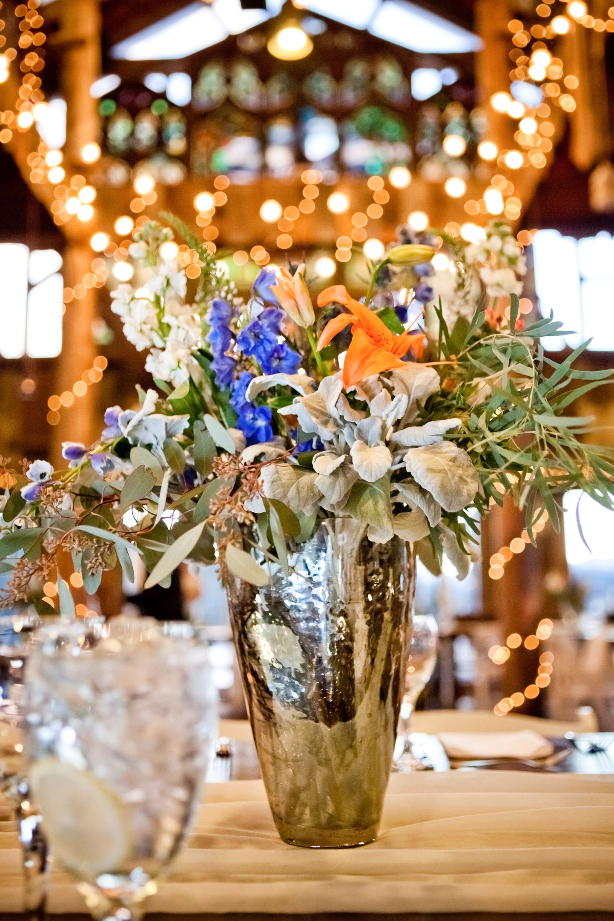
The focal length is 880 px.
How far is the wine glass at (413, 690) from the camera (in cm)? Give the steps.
Edges: (425, 615), (408, 771)
Actual size ≈ 20.0 cm
Apparent size = √((425 - 408)² + (771 - 615)²) = 157 px
Depth = focal length × actual size / apparent size = 880 × 20.0 / 157 = 112.1 cm
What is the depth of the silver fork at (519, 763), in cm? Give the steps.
Edges: (450, 768), (570, 755)
Actual size ≈ 15.1 cm
Apparent size = √((570 - 450)² + (768 - 755)²) = 121 px
Depth = focal length × actual size / apparent size = 880 × 15.1 / 121 = 109.8 cm
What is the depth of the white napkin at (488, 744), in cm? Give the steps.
Edges: (442, 744), (551, 744)
Actual size ≈ 14.7 cm
Apparent size = 551 - 442 = 109 px
Depth = focal length × actual size / apparent size = 880 × 14.7 / 109 = 118.7 cm
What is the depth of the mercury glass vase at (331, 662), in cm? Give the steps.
Edges: (323, 520), (323, 848)
Actual size ≈ 25.1 cm
Apparent size = 848 - 520 = 328 px
Depth = focal length × actual size / apparent size = 880 × 25.1 / 328 = 67.3 cm
